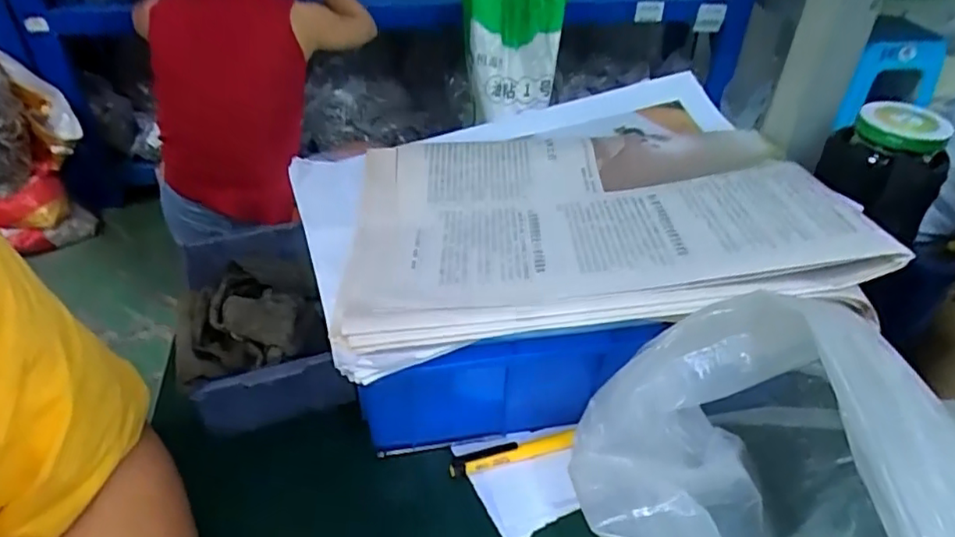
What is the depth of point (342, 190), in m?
0.371
